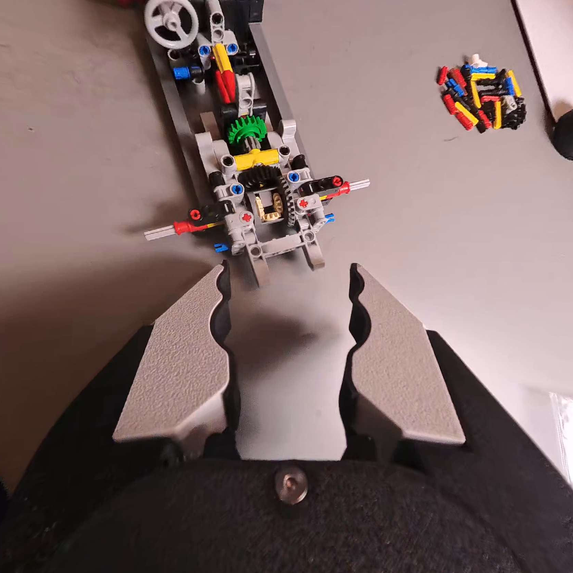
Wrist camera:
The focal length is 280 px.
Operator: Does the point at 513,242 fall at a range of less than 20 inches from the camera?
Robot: yes
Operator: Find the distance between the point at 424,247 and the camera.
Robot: 7.6 inches
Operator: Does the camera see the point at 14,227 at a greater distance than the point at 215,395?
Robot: yes
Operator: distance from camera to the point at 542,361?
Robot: 7.8 inches
